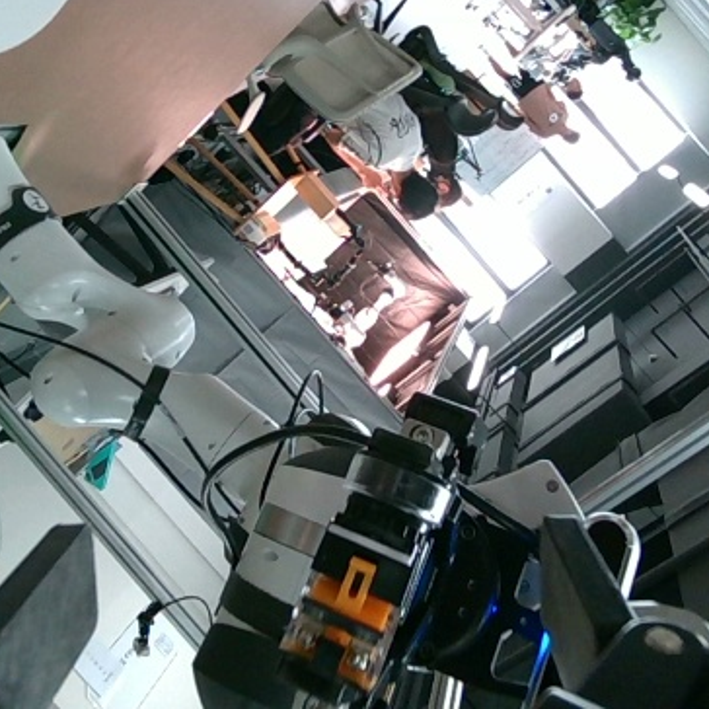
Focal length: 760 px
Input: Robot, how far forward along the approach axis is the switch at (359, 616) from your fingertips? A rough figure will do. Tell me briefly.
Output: 6 cm from the fingertips.
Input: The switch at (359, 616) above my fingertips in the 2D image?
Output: No.
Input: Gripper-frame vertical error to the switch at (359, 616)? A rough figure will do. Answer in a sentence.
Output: Offset is 6 cm down.
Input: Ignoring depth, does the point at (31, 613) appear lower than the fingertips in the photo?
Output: Yes.
